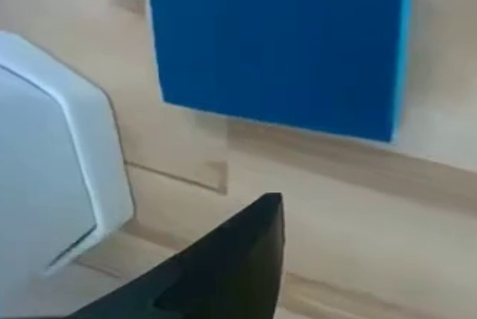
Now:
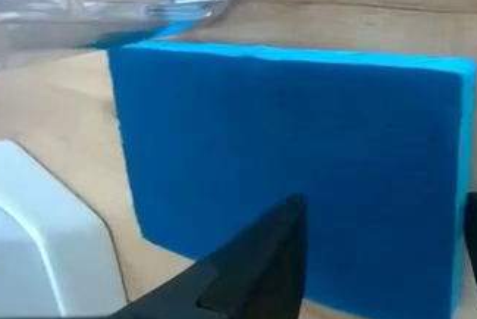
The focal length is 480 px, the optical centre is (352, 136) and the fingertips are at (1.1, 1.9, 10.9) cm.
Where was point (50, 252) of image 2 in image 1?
[69, 113]
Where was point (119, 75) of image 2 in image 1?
out of view
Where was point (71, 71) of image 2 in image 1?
out of view
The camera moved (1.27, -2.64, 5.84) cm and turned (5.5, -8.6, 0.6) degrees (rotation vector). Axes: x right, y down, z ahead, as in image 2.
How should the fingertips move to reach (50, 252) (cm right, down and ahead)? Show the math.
Same point in image 1: (69, 113)
Lens distortion: small
With the camera's turn undone = (69, 113) rotated by (-5.5, 8.6, -0.6) degrees = (159, 162)
Parallax in x = 159 - 50 = 109 px
Pixels from centre = 159 - 352 = -193 px
Depth = (focal length * move right - pixels from centre * move ahead) / parallax = (480 * 1.27 - (-193) * 5.84) / 109 = (609.6 - (-1127.12)) / 109 = 1736.72 / 109 = 15.9 cm
Right of the camera = (x - centre x) * depth / focal length = (50 - 352) * 15.9 / 480 = -10.0 cm
Down from the camera = (y - centre y) * depth / focal length = (252 - 136) * 15.9 / 480 = 3.8 cm
Offset = (right, down, depth) - fingertips = (-10.0, 3.8, 15.9) - (1.1, 1.9, 10.9) = (-11.1, 1.9, 5.0) cm
Would closing now pinch that exact spot? no
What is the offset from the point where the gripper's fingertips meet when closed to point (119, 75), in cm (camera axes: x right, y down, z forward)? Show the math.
Same point in image 1: out of view, so can't triangulate
Estimated depth ~ 13.2 cm
Right of the camera = (x - centre x) * depth / focal length = (119 - 352) * 13.2 / 480 = -6.4 cm
Down from the camera = (y - centre y) * depth / focal length = (75 - 136) * 13.2 / 480 = -1.7 cm
Offset = (right, down, depth) - fingertips = (-6.4, -1.7, 13.2) - (1.1, 1.9, 10.9) = (-7.5, -3.6, 2.3) cm
Would closing now pinch that exact spot? no
